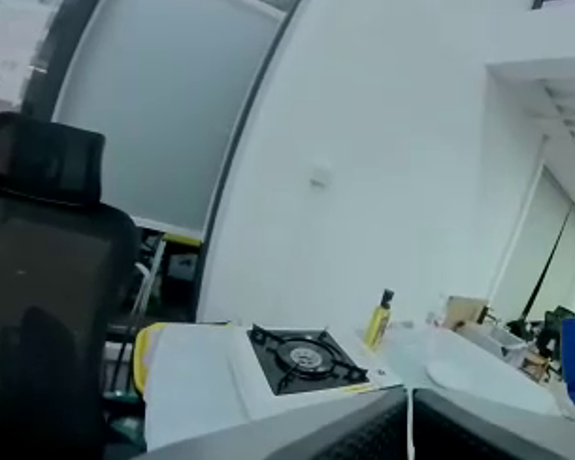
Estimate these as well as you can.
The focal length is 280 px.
Which is the more faraway one, pixel (513, 4) or the stove at pixel (304, 361)? -> pixel (513, 4)
I need to know: is pixel (394, 100) over 0.8 m from the camera? Write 1 for yes and 0 for no. -> 1
distance camera pixel (432, 164)
Use m. -> 1.53 m
Tell me the distance between pixel (291, 323) and the stove at pixel (304, 361). Use m. -> 0.95 m
Depth estimate for pixel (161, 213), please. Use m. -> 1.55 m
What's the distance from my viewpoint to pixel (291, 323), in m? -> 1.51 m
Report the depth value at pixel (319, 287). Use m. -> 1.51 m
